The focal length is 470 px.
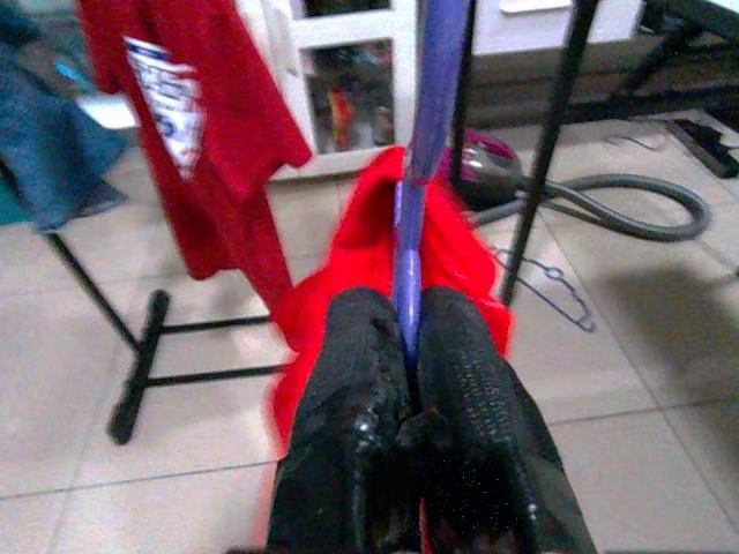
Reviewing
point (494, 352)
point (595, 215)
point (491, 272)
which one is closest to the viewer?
point (494, 352)

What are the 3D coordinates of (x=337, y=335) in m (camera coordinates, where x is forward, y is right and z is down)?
(0.074, -0.005, 0.010)

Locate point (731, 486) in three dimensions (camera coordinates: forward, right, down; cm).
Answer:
(77.9, 60.7, 36.4)

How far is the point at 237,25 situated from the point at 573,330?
2.852 feet

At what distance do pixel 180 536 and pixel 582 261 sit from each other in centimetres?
102.9

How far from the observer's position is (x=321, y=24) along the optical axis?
3.684 feet

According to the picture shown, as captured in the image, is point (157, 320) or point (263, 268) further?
point (157, 320)

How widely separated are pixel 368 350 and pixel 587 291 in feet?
3.670

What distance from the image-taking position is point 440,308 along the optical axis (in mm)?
79

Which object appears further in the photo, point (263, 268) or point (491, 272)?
point (263, 268)

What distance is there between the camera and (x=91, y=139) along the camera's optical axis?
0.554 meters

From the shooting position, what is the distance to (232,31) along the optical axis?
0.469m

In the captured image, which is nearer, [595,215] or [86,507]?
[86,507]

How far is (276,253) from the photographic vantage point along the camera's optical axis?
26.87 inches

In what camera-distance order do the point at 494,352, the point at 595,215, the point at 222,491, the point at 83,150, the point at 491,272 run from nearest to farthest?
1. the point at 494,352
2. the point at 491,272
3. the point at 83,150
4. the point at 222,491
5. the point at 595,215

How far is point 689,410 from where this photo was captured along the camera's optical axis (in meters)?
0.863

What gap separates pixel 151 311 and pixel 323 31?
2.574 feet

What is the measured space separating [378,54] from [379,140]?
253 mm

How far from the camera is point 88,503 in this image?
843mm

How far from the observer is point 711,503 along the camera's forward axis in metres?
0.764

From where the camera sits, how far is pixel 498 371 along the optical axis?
6.6cm

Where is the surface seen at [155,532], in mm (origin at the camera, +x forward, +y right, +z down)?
(799, -370, 455)

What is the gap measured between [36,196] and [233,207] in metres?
0.218
